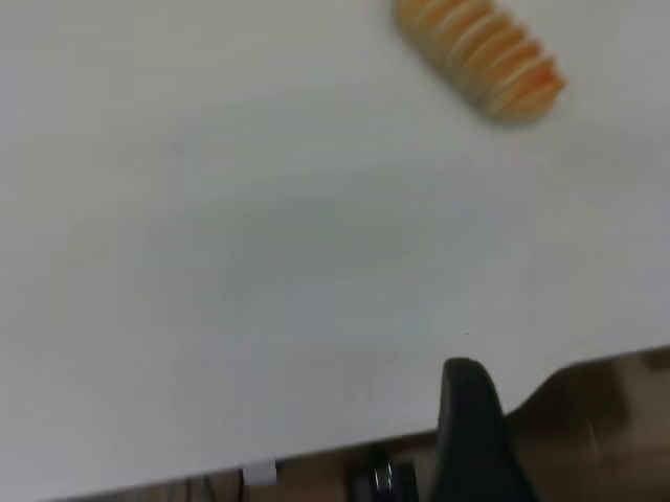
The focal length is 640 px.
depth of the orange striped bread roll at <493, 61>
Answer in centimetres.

43.8 centimeters

